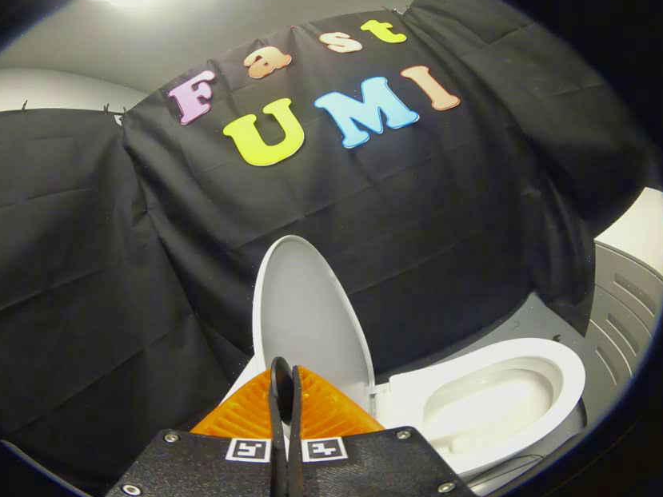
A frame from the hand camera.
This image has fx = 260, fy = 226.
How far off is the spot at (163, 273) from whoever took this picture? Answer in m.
0.929
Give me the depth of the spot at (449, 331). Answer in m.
1.071
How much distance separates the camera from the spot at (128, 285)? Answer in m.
0.757
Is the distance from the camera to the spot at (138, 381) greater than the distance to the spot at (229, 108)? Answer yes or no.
no
